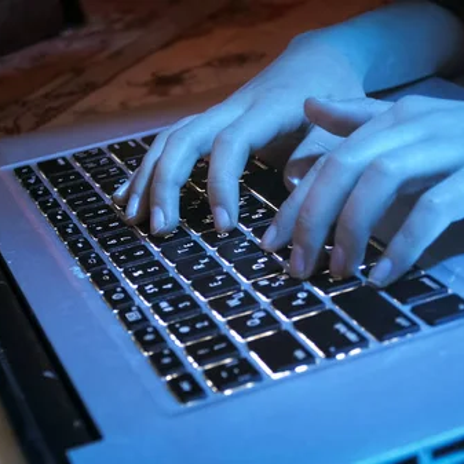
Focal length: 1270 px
1. The keyboard key at (375,313) to the laptop keyboard at (220,280), how far? A rough figure will do.
8cm
2. The spot at (159,233) to the spot at (232,145), how far? A rough figure will do.
5cm
3. The spot at (28,163) to the spot at (43,204), how far? A rough figure will do.
6cm
4. Which has the larger depth value, the keyboard key at (375,313) or the spot at (43,204)?
the spot at (43,204)
5. i need the depth for the laptop keyboard
A rough figure will do.
54cm
